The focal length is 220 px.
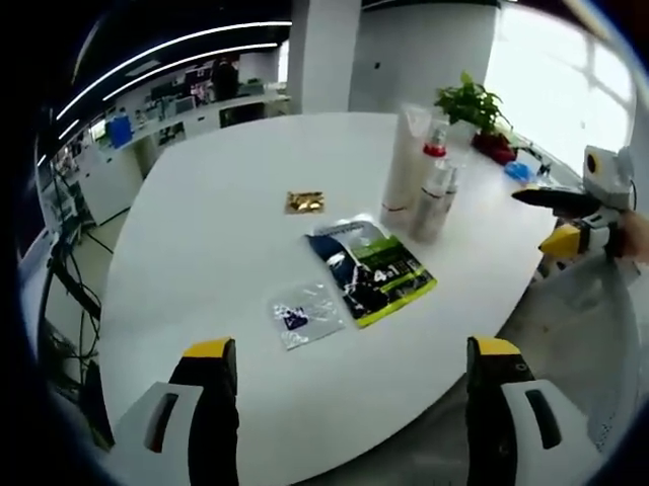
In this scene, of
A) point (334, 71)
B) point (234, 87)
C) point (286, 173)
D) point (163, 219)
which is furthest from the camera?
point (234, 87)

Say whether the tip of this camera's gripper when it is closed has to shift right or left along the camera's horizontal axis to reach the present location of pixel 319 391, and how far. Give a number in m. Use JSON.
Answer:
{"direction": "left", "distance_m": 0.020}

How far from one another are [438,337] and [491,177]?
65.3 cm

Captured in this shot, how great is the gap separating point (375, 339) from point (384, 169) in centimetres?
40.1

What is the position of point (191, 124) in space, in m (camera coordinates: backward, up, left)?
(-1.400, 1.212, 1.489)

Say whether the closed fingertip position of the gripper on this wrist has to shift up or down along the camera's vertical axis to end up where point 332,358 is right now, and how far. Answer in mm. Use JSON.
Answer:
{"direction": "down", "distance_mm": 52}

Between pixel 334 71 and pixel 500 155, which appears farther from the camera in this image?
pixel 334 71

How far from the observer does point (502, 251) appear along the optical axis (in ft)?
1.031

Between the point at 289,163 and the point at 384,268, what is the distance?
0.359 metres

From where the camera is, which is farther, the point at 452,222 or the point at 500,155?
the point at 500,155

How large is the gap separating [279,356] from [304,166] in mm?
405

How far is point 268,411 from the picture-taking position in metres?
0.139

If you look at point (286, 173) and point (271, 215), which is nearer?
point (271, 215)

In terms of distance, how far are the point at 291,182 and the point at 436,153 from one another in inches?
10.81

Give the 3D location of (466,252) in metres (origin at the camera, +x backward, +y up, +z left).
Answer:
(-0.303, -0.005, -0.193)

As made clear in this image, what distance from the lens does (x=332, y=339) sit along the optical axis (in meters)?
0.197

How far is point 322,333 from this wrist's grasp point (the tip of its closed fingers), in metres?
0.085

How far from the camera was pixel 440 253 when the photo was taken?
296 mm

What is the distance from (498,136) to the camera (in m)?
0.748

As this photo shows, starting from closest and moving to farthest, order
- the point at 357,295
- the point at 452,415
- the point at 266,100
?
1. the point at 452,415
2. the point at 357,295
3. the point at 266,100

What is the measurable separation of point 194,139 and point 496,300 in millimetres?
1147

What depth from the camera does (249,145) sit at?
569mm

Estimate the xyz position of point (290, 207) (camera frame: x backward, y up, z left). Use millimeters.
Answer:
(-344, 70, 91)

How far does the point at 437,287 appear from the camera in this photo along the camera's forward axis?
0.826 feet

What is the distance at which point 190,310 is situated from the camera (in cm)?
19.5

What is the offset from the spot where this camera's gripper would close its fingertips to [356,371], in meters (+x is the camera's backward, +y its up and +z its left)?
(-0.052, -0.062, -0.013)

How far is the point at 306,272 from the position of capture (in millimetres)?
253
